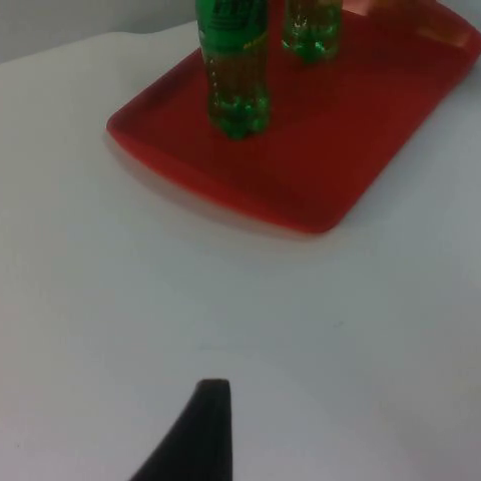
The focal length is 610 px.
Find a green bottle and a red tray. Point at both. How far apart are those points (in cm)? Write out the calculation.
Green bottle: pixel (233, 25), depth: about 50.0 cm
Red tray: pixel (345, 112), depth: about 61.6 cm
Offset in the image plane: about 11.7 cm
Depth offset = 61.6 - 50.0 = 11.6 cm
Distance = sqrt(offset in the image plane^2 + depth offset^2) = sqrt(11.7^2 + 11.6^2) = 16.5 cm
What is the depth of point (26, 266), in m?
0.51
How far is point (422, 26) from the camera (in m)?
0.70
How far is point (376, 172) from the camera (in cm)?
55.3
